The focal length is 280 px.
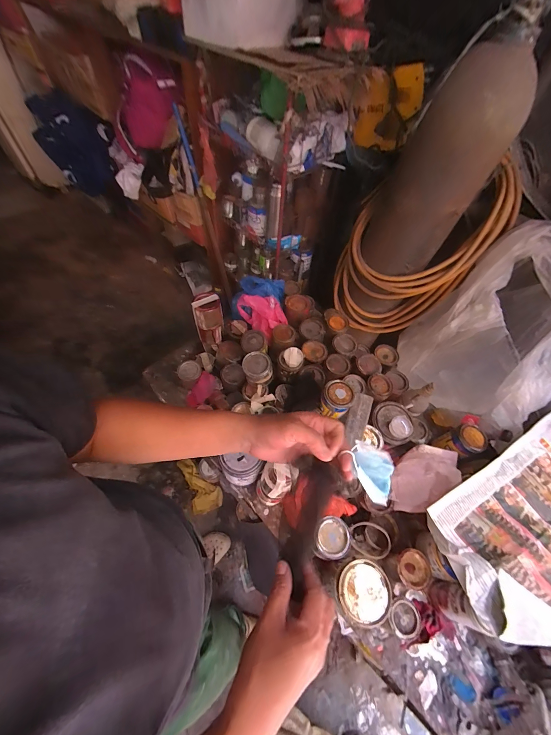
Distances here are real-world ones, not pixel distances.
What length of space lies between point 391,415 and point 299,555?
463mm

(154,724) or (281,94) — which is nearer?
(154,724)

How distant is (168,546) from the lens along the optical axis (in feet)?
1.171

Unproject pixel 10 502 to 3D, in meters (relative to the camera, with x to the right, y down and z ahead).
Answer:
(-0.186, 0.094, 0.199)

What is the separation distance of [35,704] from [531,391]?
0.999 meters

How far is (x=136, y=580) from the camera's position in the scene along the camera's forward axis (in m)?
0.290

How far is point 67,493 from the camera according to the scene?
0.241m

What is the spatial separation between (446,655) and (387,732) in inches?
32.14

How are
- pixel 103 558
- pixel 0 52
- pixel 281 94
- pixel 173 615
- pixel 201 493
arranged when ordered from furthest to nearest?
pixel 0 52, pixel 201 493, pixel 281 94, pixel 173 615, pixel 103 558

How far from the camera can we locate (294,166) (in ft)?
3.150

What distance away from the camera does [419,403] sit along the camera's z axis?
74.4cm

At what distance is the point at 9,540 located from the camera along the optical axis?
19.1 centimetres

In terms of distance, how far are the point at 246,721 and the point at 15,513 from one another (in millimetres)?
268

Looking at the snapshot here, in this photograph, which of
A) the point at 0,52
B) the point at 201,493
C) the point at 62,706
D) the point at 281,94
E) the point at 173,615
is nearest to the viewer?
the point at 62,706

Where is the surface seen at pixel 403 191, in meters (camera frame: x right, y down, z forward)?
(0.359, -0.493, 0.795)

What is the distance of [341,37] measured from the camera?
2.554 feet

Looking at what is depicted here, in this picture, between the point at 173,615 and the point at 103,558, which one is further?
the point at 173,615

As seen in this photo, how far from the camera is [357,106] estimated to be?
0.872 meters

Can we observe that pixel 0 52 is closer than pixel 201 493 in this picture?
No

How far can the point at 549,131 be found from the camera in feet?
2.491

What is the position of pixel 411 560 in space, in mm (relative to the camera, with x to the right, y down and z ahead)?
(297, 421, 616)

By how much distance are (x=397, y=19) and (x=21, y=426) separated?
46.89 inches

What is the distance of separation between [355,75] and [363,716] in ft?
6.802
